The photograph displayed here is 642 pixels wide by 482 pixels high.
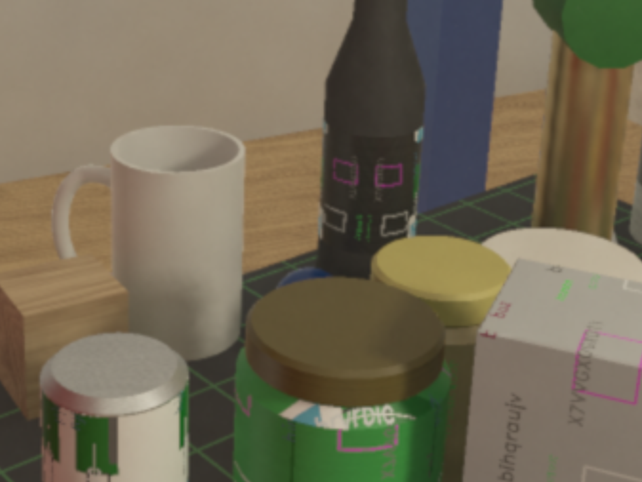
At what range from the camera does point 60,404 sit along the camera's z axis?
1.471ft

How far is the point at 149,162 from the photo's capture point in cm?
75.0

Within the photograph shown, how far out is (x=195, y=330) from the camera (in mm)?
725

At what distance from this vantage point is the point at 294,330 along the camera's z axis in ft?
1.522

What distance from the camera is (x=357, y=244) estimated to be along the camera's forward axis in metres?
0.772
